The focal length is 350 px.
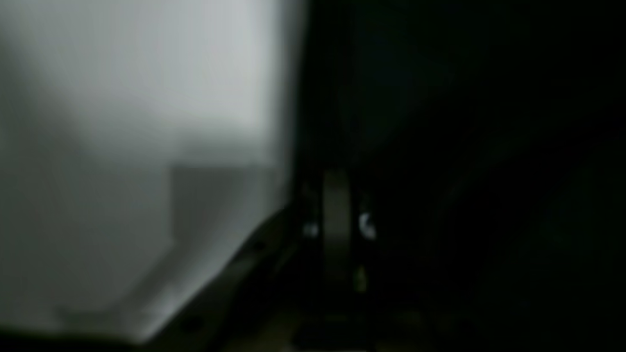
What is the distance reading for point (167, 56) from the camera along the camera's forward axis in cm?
15.3

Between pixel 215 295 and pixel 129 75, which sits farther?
pixel 129 75

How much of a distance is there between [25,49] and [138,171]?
72 mm

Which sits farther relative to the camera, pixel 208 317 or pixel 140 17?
pixel 140 17

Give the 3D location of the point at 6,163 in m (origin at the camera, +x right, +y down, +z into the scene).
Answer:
(-0.151, -0.006, 0.180)

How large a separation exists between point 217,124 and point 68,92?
0.070 meters

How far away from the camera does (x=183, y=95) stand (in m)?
0.155

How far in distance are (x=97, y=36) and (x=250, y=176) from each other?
88mm

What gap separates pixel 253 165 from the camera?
15.6 centimetres

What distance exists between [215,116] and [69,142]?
74 mm

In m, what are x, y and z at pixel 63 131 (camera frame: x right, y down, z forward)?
(-0.115, -0.021, 0.169)

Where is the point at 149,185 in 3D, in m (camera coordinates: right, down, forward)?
(-0.077, 0.005, 0.169)

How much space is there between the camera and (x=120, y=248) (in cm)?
18.1

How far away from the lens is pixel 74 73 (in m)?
0.162

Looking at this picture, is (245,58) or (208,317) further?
(245,58)

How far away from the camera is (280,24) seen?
5.54 inches

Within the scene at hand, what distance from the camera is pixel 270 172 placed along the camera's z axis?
6.11 inches

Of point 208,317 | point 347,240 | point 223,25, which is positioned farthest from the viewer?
point 223,25

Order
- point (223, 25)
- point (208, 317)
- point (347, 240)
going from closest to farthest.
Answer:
point (208, 317)
point (347, 240)
point (223, 25)

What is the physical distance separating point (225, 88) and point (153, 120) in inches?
1.47

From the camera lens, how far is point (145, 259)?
180 millimetres

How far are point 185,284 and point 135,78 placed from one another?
0.331 feet

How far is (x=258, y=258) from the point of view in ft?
0.264
